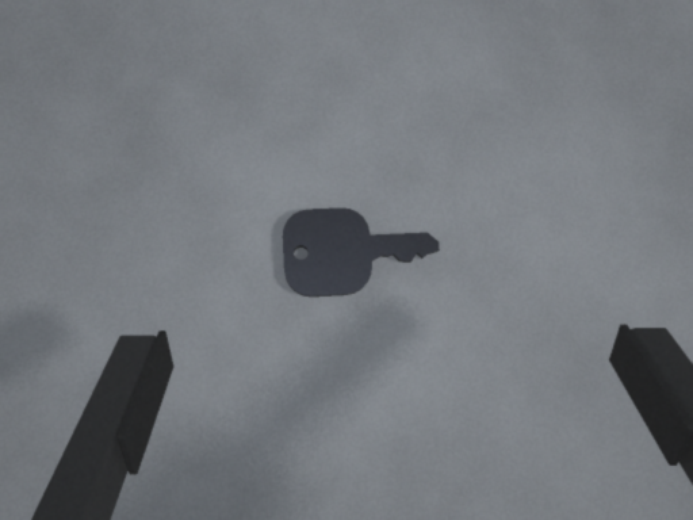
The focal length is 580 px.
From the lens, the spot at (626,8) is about 18.3 cm away.
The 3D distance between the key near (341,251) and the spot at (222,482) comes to 6.8 cm.
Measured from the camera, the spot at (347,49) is 17.4 cm away.
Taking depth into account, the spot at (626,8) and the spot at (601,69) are 2.3 cm apart.
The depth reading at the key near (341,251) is 15.9 cm.
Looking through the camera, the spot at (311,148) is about 16.8 cm away.
